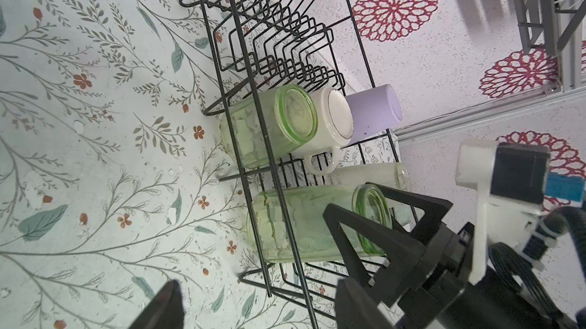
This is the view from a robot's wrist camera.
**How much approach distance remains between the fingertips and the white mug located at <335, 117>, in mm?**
275

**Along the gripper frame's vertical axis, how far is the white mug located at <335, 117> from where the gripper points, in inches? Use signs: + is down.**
2.0

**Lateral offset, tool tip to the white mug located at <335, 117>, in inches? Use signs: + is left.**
-4.0

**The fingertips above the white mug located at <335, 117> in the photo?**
no

